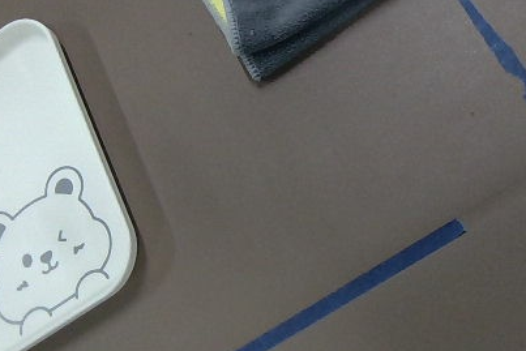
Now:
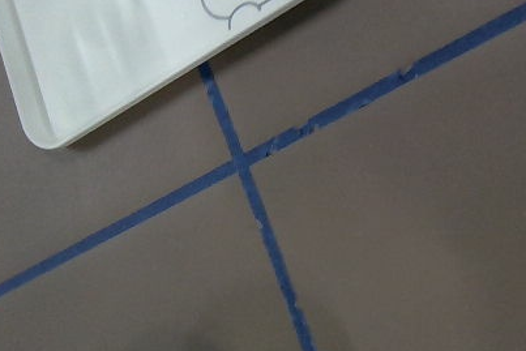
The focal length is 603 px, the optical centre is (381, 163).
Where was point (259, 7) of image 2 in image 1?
[50, 312]
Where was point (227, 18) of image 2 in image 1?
[19, 323]
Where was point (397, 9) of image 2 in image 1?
[182, 317]
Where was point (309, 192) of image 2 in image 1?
out of view
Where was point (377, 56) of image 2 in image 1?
out of view
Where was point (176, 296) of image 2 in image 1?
out of view
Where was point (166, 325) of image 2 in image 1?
out of view
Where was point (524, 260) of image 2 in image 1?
out of view
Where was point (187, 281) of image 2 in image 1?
out of view
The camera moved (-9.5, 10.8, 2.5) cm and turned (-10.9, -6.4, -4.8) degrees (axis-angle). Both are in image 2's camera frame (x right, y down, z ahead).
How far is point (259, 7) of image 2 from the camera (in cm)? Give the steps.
Same point in image 1: (50, 312)
Lens distortion: small
Without the rotation = (50, 312) rotated by (10.9, 6.4, 4.8) degrees = (134, 167)
Disparity in y = 167 - 7 = 160 px
Pixels from centre = 167 - 163 = 4 px
Depth = (focal length · move down - pixels from centre · move ahead) / disparity = (603 · 10.8 - 4 · 2.5) / 160 = (6512.4 - 10) / 160 = 6502.4 / 160 = 40.6 cm
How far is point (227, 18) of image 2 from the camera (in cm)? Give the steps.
Same point in image 1: (19, 323)
Lens distortion: small
Without the rotation = (19, 323) rotated by (10.9, 6.4, 4.8) degrees = (107, 174)
Disparity in y = 174 - 18 = 156 px
Pixels from centre = 174 - 163 = 11 px
Depth = (focal length · move down - pixels from centre · move ahead) / disparity = (603 · 10.8 - 11 · 2.5) / 156 = (6512.4 - 27.5) / 156 = 6484.9 / 156 = 41.6 cm
